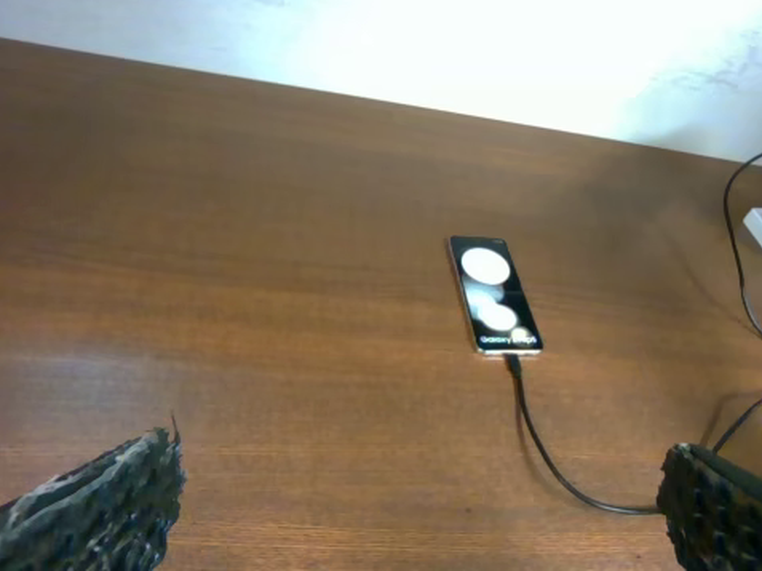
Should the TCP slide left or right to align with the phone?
right
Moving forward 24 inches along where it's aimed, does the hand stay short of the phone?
No
